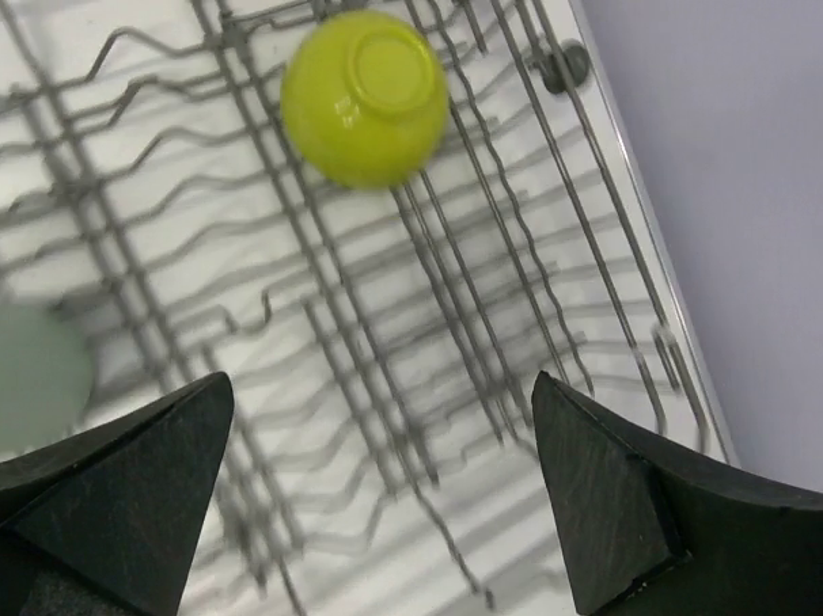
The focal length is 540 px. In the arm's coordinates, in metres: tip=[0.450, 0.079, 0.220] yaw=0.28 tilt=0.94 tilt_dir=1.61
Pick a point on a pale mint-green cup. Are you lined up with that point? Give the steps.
Pale mint-green cup: pixel (22, 365)
Spot straight below the gripper: (294, 359)
Error right in the image ≈ -0.125 m
Error up in the image ≈ 0.002 m
Image right, in the arm's axes = (cos(yaw), sin(yaw)) = (cos(0.28), sin(0.28)) = (0.961, 0.276)
Image up, in the arm's axes = (-sin(yaw), cos(yaw)) = (-0.276, 0.961)
Move = error right × image right + error up × image up = -0.125 × (0.961, 0.276) + 0.002 × (-0.276, 0.961) = (-0.121, -0.033) m
Goal = tip + move = (0.450, 0.079) + (-0.121, -0.033) = (0.329, 0.046) m
Distance to move = √((-0.121)² + (-0.033)²) = 0.125 m
Lined up (within 0.02 m)? 0.125 ≥ 0.02, so no
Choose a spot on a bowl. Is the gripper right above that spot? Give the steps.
Bowl: pixel (366, 95)
Spot straight below the gripper: (294, 359)
Error right in the image ≈ 0.029 m
Error up in the image ≈ 0.145 m
Image right, in the arm's axes = (cos(yaw), sin(yaw)) = (cos(0.28), sin(0.28)) = (0.961, 0.276)
Image up, in the arm's axes = (-sin(yaw), cos(yaw)) = (-0.276, 0.961)
Move = error right × image right + error up × image up = 0.029 × (0.961, 0.276) + 0.145 × (-0.276, 0.961) = (-0.012, 0.147) m
Goal = tip + move = (0.450, 0.079) + (-0.012, 0.147) = (0.438, 0.226) m
Distance to move = √((-0.012)² + 0.147²) = 0.147 m
Lined up (within 0.02 m)? 0.147 ≥ 0.02, so no
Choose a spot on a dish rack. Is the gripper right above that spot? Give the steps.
Dish rack: pixel (136, 197)
Spot straight below the gripper: (294, 359)
Error right in the image ≈ -0.095 m
Error up in the image ≈ 0.097 m
Image right, in the arm's axes = (cos(yaw), sin(yaw)) = (cos(0.28), sin(0.28)) = (0.961, 0.276)
Image up, in the arm's axes = (-sin(yaw), cos(yaw)) = (-0.276, 0.961)
Move = error right × image right + error up × image up = -0.095 × (0.961, 0.276) + 0.097 × (-0.276, 0.961) = (-0.118, 0.067) m
Goal = tip + move = (0.450, 0.079) + (-0.118, 0.067) = (0.332, 0.146) m
Distance to move = √((-0.118)² + 0.067²) = 0.136 m
Lined up (within 0.02 m)? 0.136 ≥ 0.02, so no
